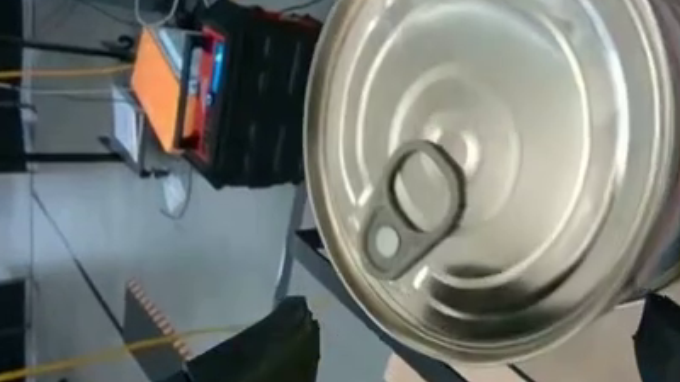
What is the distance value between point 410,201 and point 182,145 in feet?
5.930

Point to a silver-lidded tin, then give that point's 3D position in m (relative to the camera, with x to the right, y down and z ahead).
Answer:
(522, 141), at (0.033, -0.009, 0.096)

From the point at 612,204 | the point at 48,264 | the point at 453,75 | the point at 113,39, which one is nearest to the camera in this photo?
the point at 612,204

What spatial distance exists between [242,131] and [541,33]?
167.4cm

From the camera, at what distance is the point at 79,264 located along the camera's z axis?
4192 millimetres

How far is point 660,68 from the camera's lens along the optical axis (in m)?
0.079

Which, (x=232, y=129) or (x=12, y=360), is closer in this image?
(x=232, y=129)

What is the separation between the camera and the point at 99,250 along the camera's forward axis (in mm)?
3864

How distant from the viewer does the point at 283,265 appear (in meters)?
2.152

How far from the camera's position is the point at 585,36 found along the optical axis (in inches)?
3.42

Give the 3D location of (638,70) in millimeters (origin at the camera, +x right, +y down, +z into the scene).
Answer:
(46, -19, 81)

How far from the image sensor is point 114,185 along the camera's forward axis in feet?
11.605

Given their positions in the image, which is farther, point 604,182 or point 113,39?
point 113,39

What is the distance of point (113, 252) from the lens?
366.3 cm

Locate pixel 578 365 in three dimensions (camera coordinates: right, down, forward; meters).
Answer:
(0.093, 0.068, 0.199)

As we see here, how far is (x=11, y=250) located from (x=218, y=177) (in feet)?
13.632

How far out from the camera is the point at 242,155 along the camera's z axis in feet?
5.785

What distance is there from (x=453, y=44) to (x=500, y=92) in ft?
0.048
